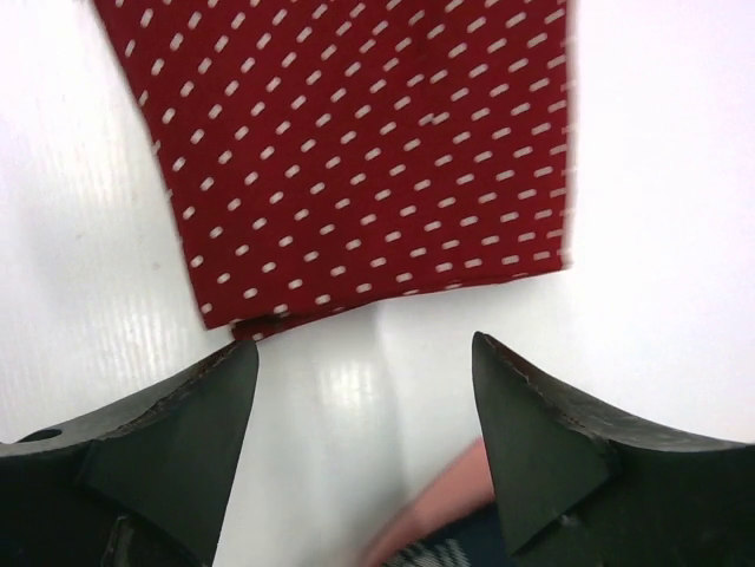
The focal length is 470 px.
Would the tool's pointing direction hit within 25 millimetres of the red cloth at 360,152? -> Yes.
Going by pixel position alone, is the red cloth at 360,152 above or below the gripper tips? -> Above.
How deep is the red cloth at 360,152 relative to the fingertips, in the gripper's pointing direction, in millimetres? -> 91 millimetres.
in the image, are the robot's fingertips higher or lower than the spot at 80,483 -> Higher.
